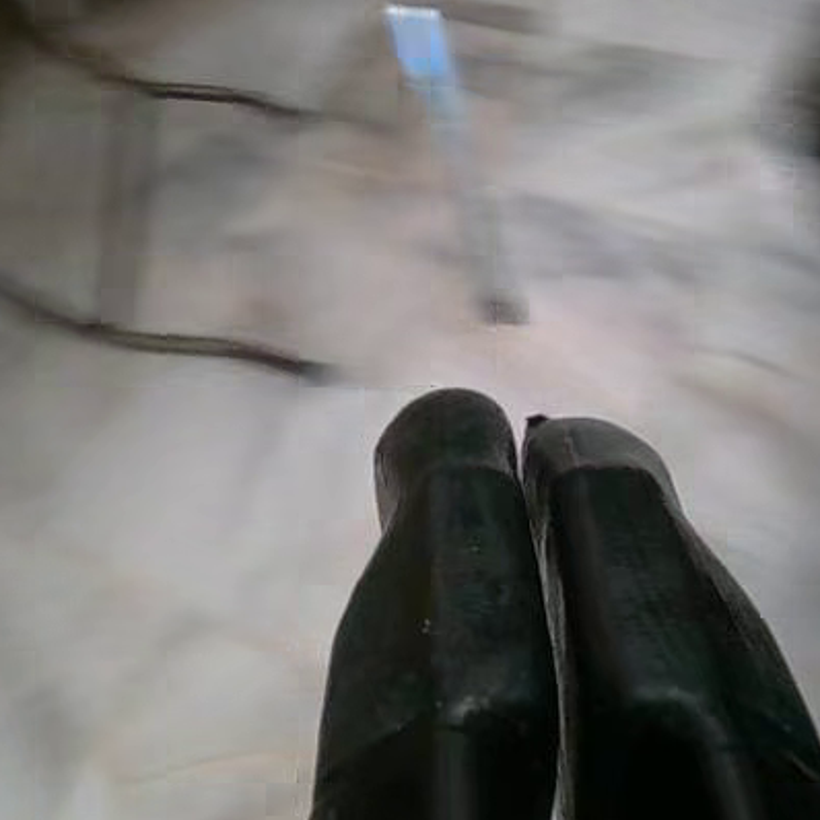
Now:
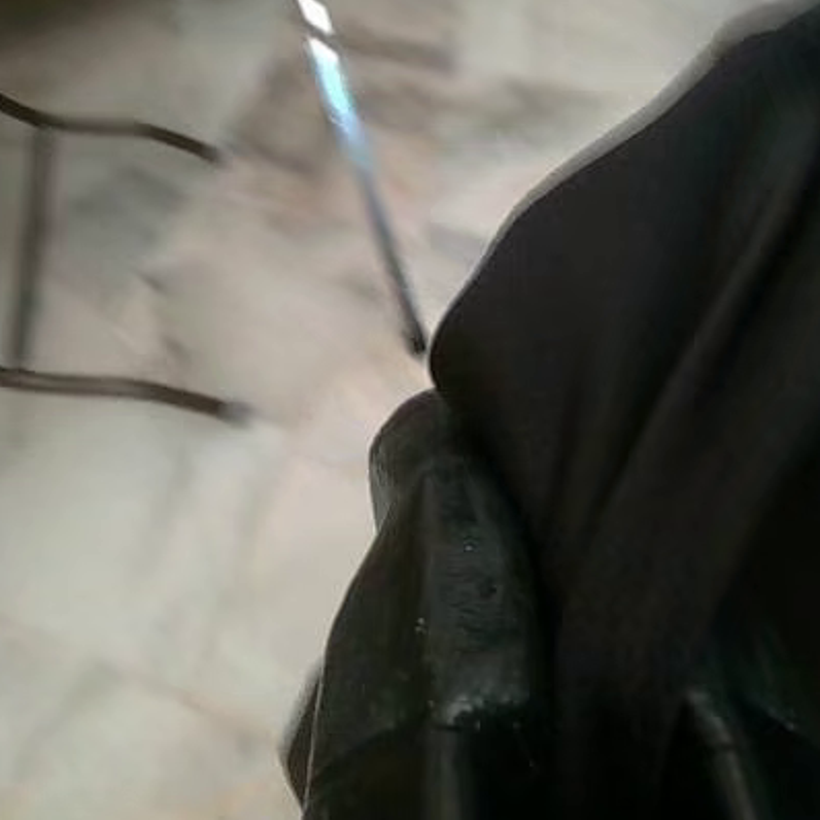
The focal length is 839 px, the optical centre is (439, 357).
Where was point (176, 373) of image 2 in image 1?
[263, 335]
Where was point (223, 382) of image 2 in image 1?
[308, 344]
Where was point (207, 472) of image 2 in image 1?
[293, 432]
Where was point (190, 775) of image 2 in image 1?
[276, 724]
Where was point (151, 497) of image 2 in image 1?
[239, 455]
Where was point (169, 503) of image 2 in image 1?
[257, 461]
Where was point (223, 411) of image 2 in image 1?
[308, 372]
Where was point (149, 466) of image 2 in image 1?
[237, 425]
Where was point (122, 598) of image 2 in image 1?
[211, 551]
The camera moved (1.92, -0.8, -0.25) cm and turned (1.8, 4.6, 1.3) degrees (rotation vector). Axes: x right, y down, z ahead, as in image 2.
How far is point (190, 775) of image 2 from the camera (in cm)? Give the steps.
Same point in image 1: (276, 724)
Lens distortion: small
Corrected for the turn = (276, 724) rotated by (-1.8, -4.6, -1.3) degrees = (211, 768)
Disparity in x = 211 − 190 = 21 px
Pixels from centre = 211 − 439 = -228 px
Depth = (focal length × move right − pixels from centre × move ahead) / disparity = (839 × 1.92 − (-228) × (-0.25)) / 21 = (1610.88 − 57) / 21 = 1553.88 / 21 = 74.0 cm
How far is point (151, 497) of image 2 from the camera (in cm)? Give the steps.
Same point in image 1: (239, 455)
Lens distortion: small
Corrected for the turn = (239, 455) rotated by (-1.8, -4.6, -1.3) degrees = (168, 490)
Disparity in x = 168 − 151 = 17 px
Pixels from centre = 168 − 439 = -271 px
Depth = (focal length × move right − pixels from centre × move ahead) / disparity = (839 × 1.92 − (-271) × (-0.25)) / 17 = (1610.88 − 67.75) / 17 = 1543.13 / 17 = 90.8 cm
